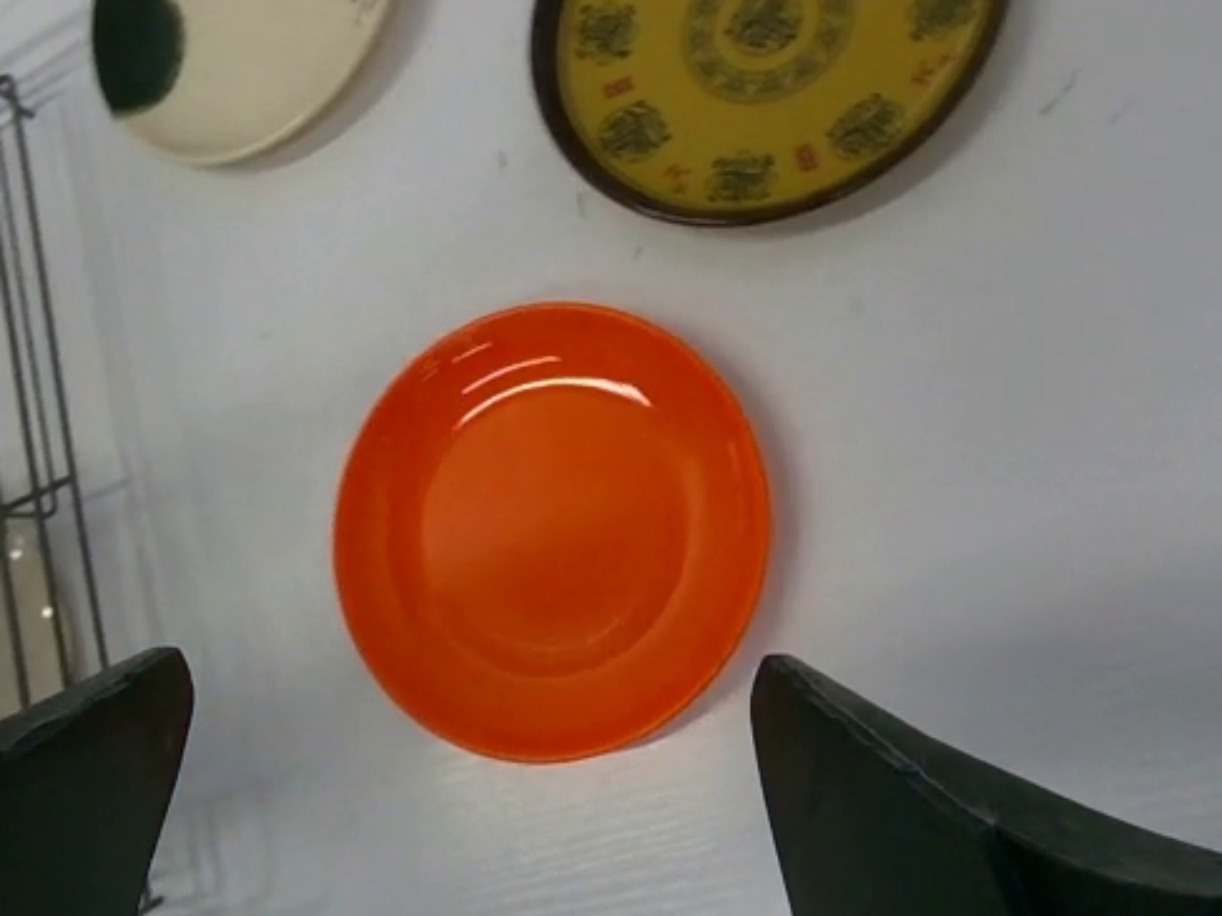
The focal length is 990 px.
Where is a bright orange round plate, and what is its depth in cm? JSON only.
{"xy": [558, 505], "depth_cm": 33.0}
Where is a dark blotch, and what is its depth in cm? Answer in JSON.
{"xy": [139, 31], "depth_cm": 41.8}
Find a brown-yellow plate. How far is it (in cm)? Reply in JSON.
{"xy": [723, 91], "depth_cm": 32.1}
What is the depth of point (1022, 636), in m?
0.279
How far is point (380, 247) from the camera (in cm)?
37.4
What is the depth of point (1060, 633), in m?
0.275
